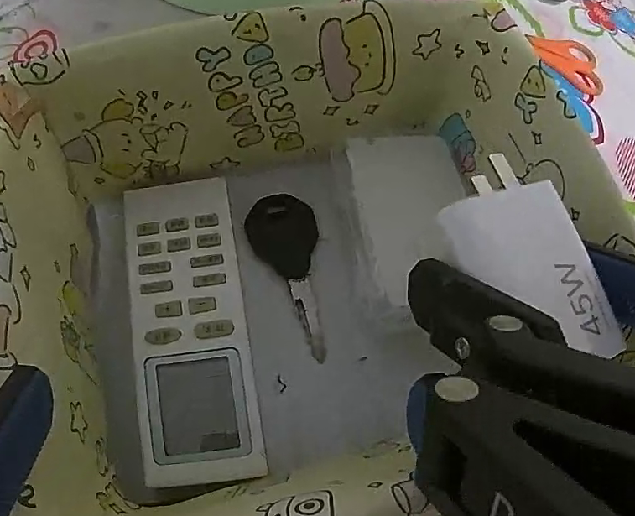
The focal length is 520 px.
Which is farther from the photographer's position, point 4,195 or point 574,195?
point 574,195

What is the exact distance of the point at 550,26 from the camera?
0.336 metres

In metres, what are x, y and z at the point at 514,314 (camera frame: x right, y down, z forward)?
(0.042, 0.012, 0.103)

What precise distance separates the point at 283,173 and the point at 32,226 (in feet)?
0.393

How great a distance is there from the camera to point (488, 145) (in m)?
0.204

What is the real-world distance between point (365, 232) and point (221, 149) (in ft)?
0.220

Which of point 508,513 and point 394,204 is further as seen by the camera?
point 394,204

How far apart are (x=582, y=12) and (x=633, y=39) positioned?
0.054m

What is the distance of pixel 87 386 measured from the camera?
0.508 ft

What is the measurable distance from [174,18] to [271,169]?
5.39 inches

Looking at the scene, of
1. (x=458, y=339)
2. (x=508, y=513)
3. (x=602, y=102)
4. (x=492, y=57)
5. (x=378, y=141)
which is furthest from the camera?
(x=602, y=102)

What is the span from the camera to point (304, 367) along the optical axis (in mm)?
207

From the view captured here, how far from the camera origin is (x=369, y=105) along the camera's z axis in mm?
208

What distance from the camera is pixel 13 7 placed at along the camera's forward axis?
274 millimetres

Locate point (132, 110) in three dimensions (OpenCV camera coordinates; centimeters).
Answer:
(-6.4, -5.2, 16.8)

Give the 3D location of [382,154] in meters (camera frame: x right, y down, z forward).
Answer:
(0.028, -0.043, 0.213)

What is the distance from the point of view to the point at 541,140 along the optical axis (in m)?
0.176

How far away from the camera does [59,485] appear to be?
108mm

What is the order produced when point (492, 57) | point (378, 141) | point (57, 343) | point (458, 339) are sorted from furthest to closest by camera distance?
point (378, 141) → point (492, 57) → point (57, 343) → point (458, 339)

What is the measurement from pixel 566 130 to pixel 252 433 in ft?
0.504

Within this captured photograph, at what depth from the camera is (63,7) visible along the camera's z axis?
278 millimetres

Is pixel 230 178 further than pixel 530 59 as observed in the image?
Yes

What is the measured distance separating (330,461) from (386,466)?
0.054 meters
